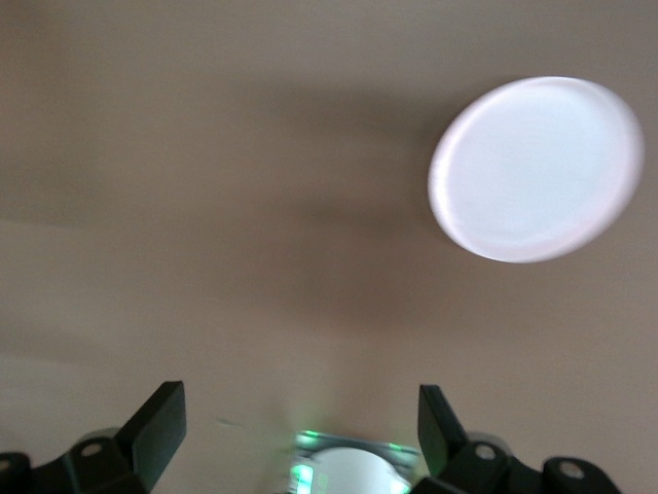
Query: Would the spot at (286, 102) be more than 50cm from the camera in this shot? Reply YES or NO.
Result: NO
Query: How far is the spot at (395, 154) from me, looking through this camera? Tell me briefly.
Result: Measured from the camera, the spot at (395, 154) is 40.5cm away.
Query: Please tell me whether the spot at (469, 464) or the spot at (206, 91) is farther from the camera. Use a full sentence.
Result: Measured from the camera, the farther of the spot at (469, 464) and the spot at (206, 91) is the spot at (206, 91).
